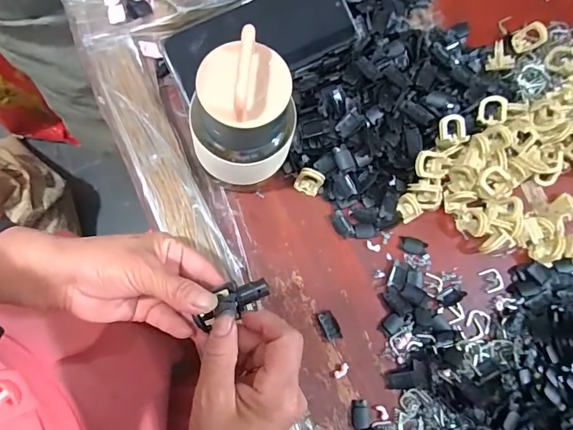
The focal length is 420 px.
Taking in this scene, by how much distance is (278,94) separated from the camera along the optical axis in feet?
0.883

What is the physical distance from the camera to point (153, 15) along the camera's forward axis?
1.212ft

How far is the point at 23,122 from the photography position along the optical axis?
965 mm

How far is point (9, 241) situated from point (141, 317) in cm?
9.9

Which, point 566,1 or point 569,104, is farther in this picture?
point 566,1

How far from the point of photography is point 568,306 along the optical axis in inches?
13.99

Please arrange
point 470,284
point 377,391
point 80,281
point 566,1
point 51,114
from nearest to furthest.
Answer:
point 80,281
point 377,391
point 470,284
point 566,1
point 51,114

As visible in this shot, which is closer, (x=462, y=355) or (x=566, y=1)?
(x=462, y=355)

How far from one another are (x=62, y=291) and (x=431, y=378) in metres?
0.283

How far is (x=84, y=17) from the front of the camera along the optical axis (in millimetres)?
369

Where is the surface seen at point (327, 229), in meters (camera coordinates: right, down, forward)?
(0.033, 0.013, 0.362)

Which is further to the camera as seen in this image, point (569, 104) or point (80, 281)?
point (569, 104)

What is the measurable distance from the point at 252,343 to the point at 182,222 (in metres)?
0.123

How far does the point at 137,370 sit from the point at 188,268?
142 millimetres

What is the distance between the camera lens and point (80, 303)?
0.258m

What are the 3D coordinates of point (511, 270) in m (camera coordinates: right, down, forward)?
(0.190, 0.049, 0.370)

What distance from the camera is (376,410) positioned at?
32.6 cm

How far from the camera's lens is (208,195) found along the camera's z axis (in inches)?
13.93

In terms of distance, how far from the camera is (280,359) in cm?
23.7

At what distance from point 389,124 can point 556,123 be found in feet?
0.485

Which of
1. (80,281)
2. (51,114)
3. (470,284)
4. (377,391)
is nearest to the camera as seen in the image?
(80,281)

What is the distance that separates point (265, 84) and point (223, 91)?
0.094 ft

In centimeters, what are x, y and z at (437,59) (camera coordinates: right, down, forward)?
(12.7, -13.2, 37.9)
